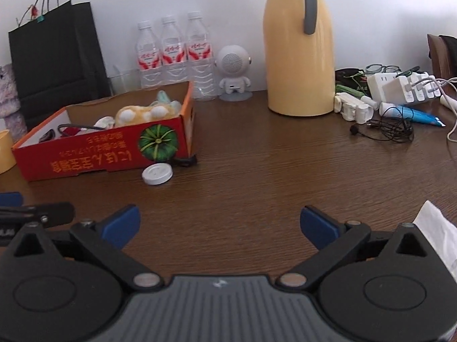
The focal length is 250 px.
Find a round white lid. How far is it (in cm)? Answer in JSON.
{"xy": [156, 174], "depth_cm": 31.9}
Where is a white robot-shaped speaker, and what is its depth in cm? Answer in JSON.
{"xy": [233, 72], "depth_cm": 56.4}
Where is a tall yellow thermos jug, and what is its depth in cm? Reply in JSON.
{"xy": [298, 41], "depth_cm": 38.8}
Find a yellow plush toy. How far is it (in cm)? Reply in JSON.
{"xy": [141, 113], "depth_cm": 36.1}
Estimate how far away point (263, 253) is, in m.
0.201
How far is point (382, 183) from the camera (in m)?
0.252
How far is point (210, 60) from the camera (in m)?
0.565
